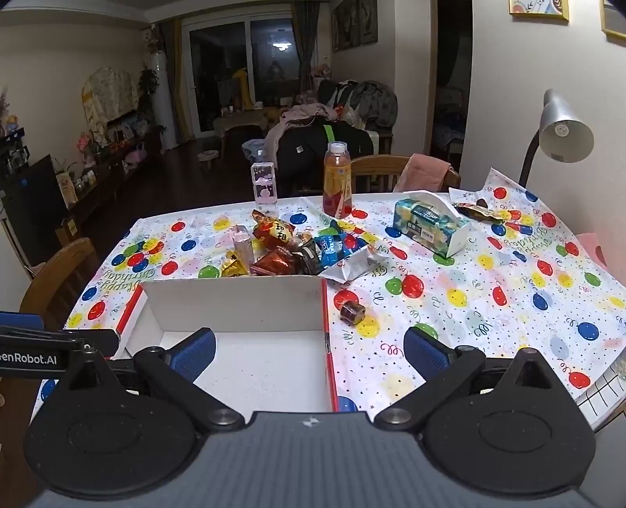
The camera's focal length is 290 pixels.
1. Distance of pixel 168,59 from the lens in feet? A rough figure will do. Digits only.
12
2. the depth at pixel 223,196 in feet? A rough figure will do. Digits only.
8
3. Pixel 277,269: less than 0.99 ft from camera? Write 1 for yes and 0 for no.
0
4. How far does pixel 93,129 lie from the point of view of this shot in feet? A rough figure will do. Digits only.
8
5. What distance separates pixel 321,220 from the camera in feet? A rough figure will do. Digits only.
2
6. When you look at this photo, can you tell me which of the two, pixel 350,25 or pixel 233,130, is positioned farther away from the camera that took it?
pixel 233,130
